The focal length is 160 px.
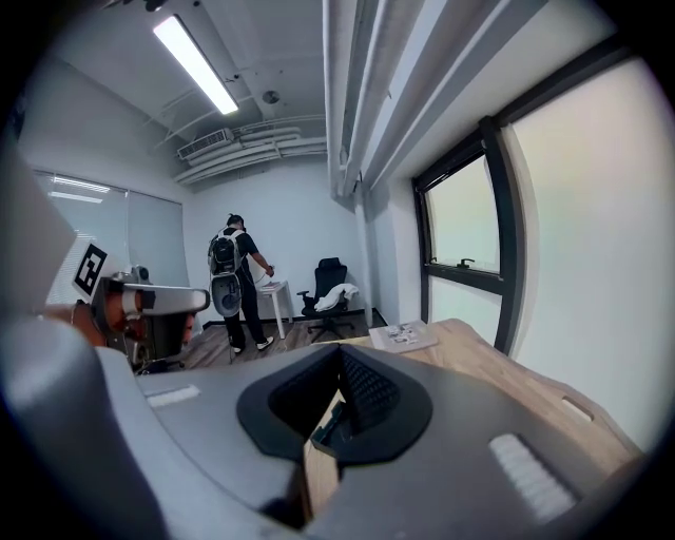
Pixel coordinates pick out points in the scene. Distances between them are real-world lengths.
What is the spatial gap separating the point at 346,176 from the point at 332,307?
5.142 feet

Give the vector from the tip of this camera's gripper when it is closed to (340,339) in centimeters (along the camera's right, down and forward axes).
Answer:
(-0.5, 85.4, 181.0)

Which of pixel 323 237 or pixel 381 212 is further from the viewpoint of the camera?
pixel 323 237

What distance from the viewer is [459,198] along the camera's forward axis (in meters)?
0.946

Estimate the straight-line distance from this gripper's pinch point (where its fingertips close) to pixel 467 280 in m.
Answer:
1.202

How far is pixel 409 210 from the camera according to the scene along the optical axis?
1437 mm

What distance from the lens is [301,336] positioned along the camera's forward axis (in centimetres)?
214.5

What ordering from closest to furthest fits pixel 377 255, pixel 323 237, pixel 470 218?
1. pixel 470 218
2. pixel 377 255
3. pixel 323 237

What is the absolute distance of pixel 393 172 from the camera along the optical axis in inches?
49.03

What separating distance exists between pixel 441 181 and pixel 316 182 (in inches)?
76.76

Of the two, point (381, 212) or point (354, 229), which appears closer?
point (381, 212)

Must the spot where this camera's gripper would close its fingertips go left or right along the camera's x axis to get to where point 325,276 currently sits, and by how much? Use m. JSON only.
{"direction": "left", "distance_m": 0.232}

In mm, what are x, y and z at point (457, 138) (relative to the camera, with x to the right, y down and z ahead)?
(723, -803, 697)

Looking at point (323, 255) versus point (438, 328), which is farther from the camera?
point (323, 255)

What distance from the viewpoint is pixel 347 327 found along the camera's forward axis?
2.261 metres

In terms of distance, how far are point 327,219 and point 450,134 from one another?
6.614 feet

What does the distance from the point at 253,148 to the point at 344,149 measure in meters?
1.357

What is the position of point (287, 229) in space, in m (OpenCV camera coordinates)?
(-0.868, -0.616, 2.469)

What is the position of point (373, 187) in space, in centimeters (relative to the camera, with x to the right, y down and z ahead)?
(42.9, -105.2, 194.1)

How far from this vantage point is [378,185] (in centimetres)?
173.6

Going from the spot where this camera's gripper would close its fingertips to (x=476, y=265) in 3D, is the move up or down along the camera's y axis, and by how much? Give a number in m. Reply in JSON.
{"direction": "up", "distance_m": 0.068}

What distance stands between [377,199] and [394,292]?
1.139 m

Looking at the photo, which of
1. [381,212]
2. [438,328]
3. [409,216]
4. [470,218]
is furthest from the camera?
[381,212]

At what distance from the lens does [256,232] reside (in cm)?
244.7

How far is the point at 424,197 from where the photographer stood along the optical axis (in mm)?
1343

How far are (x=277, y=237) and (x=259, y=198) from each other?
2.484 feet

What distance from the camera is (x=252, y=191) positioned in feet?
7.809
